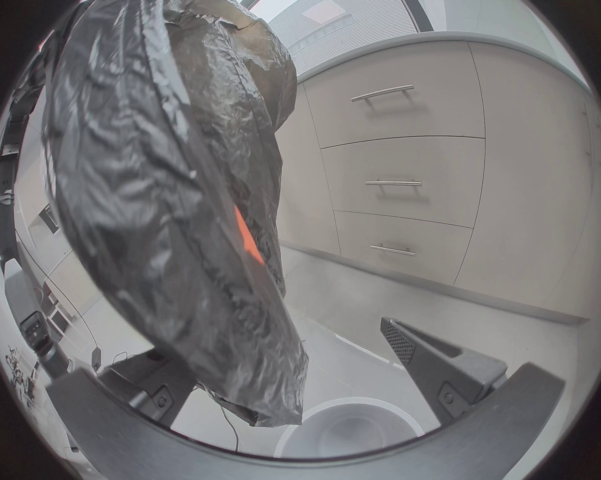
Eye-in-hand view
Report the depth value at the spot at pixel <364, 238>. 56.6 cm
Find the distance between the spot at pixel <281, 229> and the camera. 91.4 cm
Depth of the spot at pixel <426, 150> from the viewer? 28.8 cm
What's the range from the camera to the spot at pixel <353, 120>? 36.0 cm
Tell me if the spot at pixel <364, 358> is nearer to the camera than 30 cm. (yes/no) No
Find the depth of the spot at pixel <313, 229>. 73.1 cm
